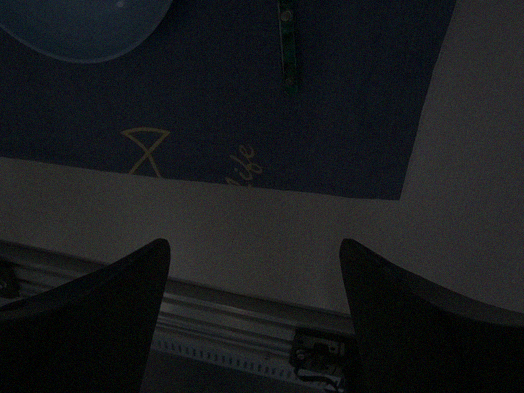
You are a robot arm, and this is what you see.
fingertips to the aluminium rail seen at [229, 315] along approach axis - 0.073 m
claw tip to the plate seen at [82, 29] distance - 0.244 m
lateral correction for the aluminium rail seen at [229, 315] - left by 0.038 m
